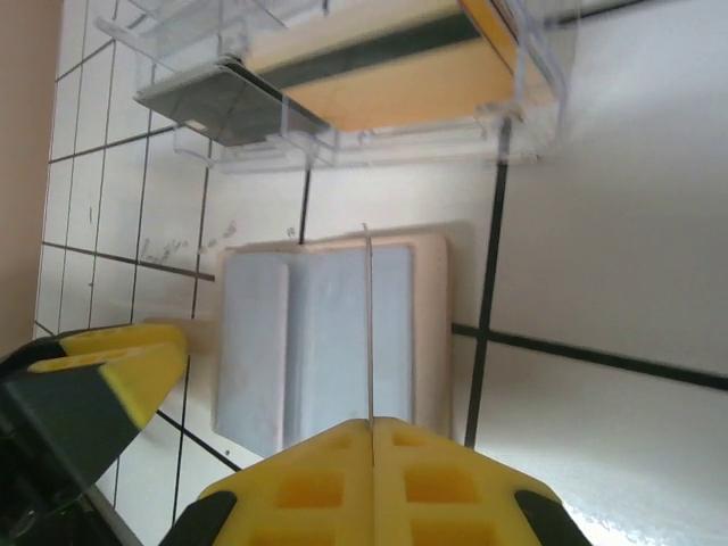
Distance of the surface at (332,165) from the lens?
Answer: Roughly 20.3 centimetres from the viewpoint.
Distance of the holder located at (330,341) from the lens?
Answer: Roughly 18.7 centimetres from the viewpoint.
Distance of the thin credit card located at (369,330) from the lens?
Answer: Roughly 17.2 centimetres from the viewpoint.
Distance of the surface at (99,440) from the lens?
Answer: Roughly 19.7 centimetres from the viewpoint.
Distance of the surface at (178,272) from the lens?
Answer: Roughly 30.2 centimetres from the viewpoint.
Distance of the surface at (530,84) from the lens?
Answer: Roughly 12.7 centimetres from the viewpoint.
